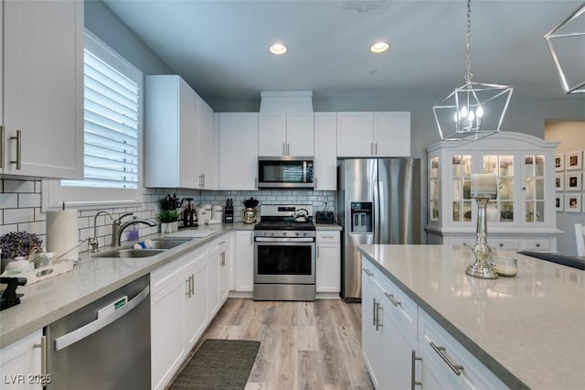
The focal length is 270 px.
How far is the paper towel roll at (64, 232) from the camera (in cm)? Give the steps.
Opposite edges: (61, 209), (62, 259)
Actual size ~ 25.4 cm
Apparent size = sqrt((62 - 61)**2 + (259 - 209)**2) = 50 px
Depth = focal length * actual size / apparent size = 270 * 25.4 / 50 = 137.2 cm
